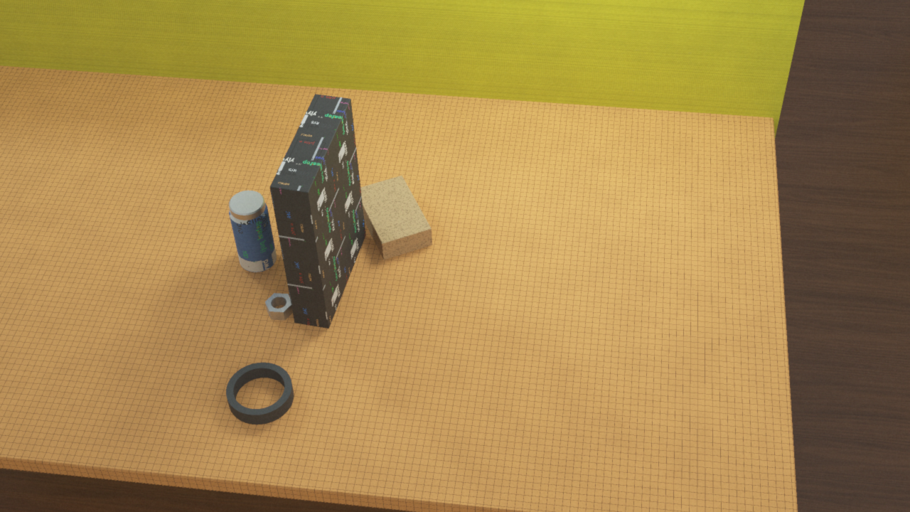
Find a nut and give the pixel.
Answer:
(278, 301)

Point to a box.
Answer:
(319, 210)

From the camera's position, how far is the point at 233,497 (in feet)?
8.41

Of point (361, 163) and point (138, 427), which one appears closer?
point (138, 427)

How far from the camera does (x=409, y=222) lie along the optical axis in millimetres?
2046

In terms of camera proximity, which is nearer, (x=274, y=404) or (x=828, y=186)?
(x=274, y=404)

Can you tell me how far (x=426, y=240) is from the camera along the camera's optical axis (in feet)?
6.72

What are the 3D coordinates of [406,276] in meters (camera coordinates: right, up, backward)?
(-0.079, -0.033, -2.016)

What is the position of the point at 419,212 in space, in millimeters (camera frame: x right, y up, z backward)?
(-59, 73, -2061)

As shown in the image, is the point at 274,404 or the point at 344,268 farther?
the point at 344,268

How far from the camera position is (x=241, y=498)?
2.56 metres

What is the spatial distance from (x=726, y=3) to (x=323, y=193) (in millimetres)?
791

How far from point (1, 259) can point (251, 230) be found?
0.45 m

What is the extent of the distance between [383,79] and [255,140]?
267 millimetres

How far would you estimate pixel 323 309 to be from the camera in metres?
1.91

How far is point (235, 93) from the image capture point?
2.35 metres

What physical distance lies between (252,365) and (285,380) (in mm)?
60

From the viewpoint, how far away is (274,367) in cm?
186.3

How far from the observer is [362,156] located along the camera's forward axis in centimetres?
222.0
